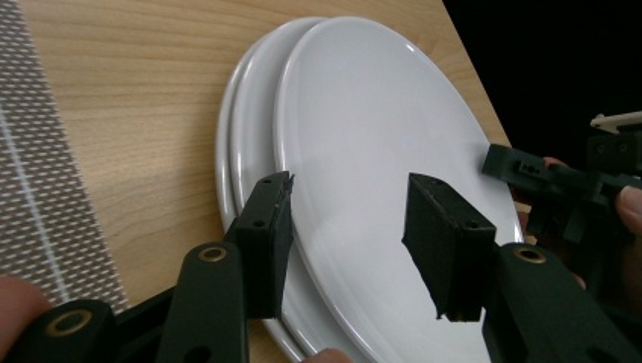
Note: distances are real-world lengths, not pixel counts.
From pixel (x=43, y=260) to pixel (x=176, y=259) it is 3 cm.
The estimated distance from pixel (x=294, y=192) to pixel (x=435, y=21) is 37 cm.
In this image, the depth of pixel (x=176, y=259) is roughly 11 cm.
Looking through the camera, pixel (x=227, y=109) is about 13 cm away.
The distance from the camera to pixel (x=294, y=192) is 11 cm.
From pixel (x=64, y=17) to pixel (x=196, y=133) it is 6 cm.
